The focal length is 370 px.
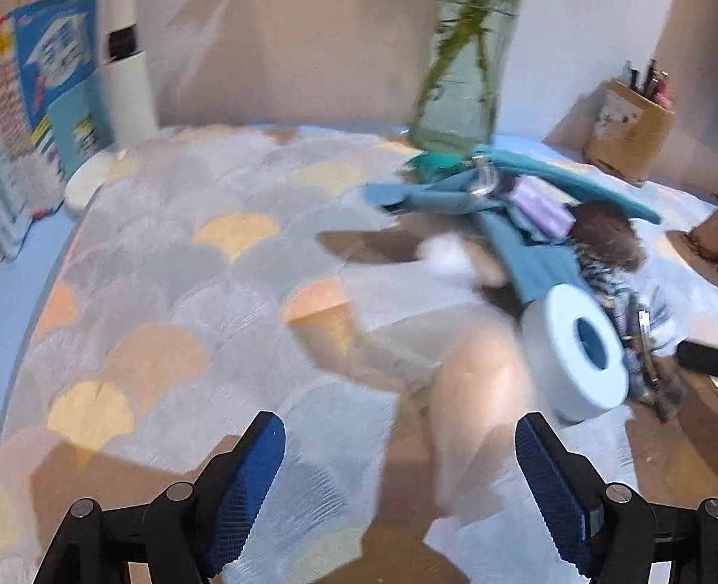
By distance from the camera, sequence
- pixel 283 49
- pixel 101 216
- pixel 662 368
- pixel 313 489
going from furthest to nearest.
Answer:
pixel 283 49 → pixel 101 216 → pixel 662 368 → pixel 313 489

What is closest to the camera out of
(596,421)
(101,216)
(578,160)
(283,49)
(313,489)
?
(313,489)

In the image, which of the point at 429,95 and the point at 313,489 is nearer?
the point at 313,489

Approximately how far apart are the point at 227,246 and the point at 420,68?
28.4cm

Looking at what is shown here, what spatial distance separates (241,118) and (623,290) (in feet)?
1.301

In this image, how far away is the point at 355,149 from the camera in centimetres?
32.0

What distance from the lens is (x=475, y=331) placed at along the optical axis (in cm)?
18.4

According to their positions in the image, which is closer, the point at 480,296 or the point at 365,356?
the point at 365,356

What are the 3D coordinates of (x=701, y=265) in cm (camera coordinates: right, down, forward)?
(34.0, -3.5, 25.3)

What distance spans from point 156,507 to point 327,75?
39.5 cm

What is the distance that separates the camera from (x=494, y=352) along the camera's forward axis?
17.5 centimetres

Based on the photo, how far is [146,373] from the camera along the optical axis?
15.4cm

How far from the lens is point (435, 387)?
0.527 feet

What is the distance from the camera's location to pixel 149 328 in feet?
0.564

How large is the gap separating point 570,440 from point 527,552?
5.8cm

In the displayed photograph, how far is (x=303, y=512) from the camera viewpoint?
120 mm

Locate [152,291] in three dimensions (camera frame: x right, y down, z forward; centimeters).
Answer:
(-11.9, -0.2, 18.9)

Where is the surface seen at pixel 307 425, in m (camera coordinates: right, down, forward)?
(-0.022, 0.054, 0.145)

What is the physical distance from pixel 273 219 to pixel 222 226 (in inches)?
1.36

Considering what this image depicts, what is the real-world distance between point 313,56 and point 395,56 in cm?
8.5

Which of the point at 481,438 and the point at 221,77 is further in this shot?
the point at 221,77

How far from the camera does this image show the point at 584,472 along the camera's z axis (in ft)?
0.231

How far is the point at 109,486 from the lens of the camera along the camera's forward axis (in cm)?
11.5
